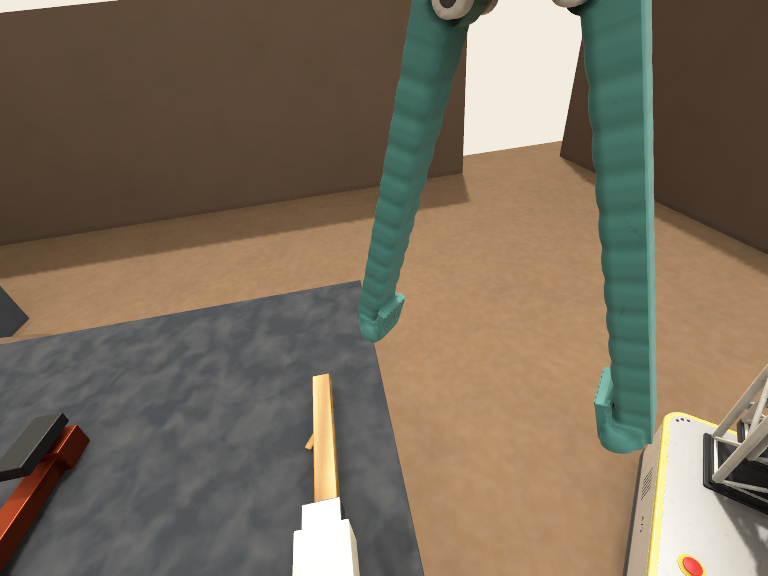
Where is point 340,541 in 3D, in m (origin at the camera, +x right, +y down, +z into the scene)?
(-0.045, 0.264, 0.370)

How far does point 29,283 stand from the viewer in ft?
8.626

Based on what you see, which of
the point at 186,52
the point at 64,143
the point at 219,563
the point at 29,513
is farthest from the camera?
the point at 64,143

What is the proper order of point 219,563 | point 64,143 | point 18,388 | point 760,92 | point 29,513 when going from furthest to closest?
point 64,143
point 760,92
point 18,388
point 29,513
point 219,563

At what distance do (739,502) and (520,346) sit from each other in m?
0.885

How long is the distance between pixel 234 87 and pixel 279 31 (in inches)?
21.86

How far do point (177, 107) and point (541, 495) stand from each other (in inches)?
138.48

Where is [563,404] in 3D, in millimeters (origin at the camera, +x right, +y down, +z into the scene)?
(710, 461, 1407)

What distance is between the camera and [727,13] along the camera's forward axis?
2.036m

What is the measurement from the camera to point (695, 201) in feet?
7.919

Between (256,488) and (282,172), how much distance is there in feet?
10.613

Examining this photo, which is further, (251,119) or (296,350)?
(251,119)

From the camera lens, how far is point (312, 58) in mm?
2858

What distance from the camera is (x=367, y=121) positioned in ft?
10.480

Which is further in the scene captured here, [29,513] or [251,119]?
[251,119]

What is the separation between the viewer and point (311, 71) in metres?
2.906

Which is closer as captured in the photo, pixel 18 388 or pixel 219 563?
pixel 219 563

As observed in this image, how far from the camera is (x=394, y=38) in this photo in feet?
9.436

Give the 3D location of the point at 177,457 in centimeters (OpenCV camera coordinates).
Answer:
(-30.8, 25.3, 53.0)

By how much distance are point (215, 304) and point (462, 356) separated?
1.513 meters

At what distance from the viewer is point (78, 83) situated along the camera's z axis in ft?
8.837

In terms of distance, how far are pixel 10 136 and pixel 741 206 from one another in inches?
204.49

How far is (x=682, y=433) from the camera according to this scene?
3.240ft
